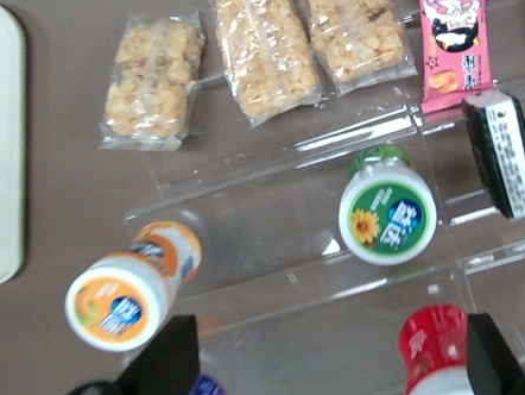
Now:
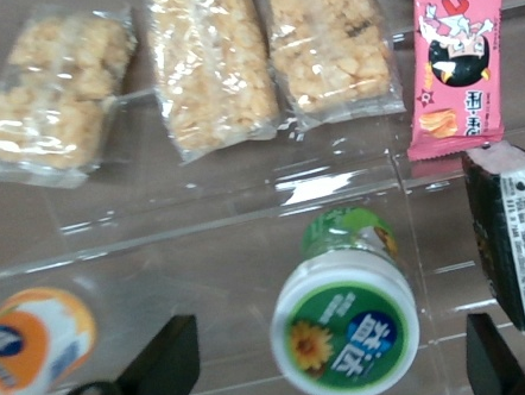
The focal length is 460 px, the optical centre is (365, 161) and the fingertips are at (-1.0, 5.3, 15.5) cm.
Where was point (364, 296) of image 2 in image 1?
[398, 189]
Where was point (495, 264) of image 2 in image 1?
[488, 173]
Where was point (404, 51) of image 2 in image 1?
[413, 29]
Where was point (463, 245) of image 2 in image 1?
[471, 180]
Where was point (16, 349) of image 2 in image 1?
[161, 254]
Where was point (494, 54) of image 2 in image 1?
[482, 25]
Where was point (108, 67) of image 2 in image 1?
[188, 59]
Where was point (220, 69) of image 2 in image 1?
[274, 53]
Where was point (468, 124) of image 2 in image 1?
[466, 80]
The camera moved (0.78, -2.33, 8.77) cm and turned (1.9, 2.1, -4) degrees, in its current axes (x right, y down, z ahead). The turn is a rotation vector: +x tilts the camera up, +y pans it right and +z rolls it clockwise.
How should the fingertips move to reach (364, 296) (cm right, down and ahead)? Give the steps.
Same point in image 1: (398, 189)
Lens distortion: small
Corrected for the turn = (398, 189) rotated by (-1.9, -2.1, 4) degrees = (379, 206)
Disparity in y = 206 − 296 = -90 px
Pixels from centre = 206 − 161 = 45 px
Depth = (focal length × move down − pixels from centre × move ahead) ÷ disparity = (460 × (-2.33) − 45 × 8.77) ÷ (-90) = (-1071.8 − 394.65) ÷ (-90) = -1466.45 ÷ (-90) = 16.3 cm
Right of the camera = (x − centre x) × depth ÷ focal length = (364 − 365) × 16.3 ÷ 460 = 0.0 cm
Down from the camera = (y − centre y) × depth ÷ focal length = (296 − 161) × 16.3 ÷ 460 = 4.8 cm
Offset = (right, down, depth) − fingertips = (0.0, 4.8, 16.3) − (-1.0, 5.3, 15.5) = (1.0, -0.5, 0.8) cm
Between the fingers? maybe
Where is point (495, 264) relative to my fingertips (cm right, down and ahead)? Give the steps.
Same point in image 1: (488, 173)
Lens distortion: small
Corrected for the turn = (488, 173) rotated by (-1.9, -2.1, 4) degrees = (469, 196)
Disparity in y = 196 − 264 = -68 px
Pixels from centre = 196 − 161 = 35 px
Depth = (focal length × move down − pixels from centre × move ahead) ÷ disparity = (460 × (-2.33) − 35 × 8.77) ÷ (-68) = (-1071.8 − 306.95) ÷ (-68) = -1378.75 ÷ (-68) = 20.3 cm
Right of the camera = (x − centre x) × depth ÷ focal length = (495 − 365) × 20.3 ÷ 460 = 5.7 cm
Down from the camera = (y − centre y) × depth ÷ focal length = (264 − 161) × 20.3 ÷ 460 = 4.5 cm
Offset = (right, down, depth) − fingertips = (5.7, 4.5, 20.3) − (-1.0, 5.3, 15.5) = (6.7, -0.8, 4.8) cm
Between the fingers? no
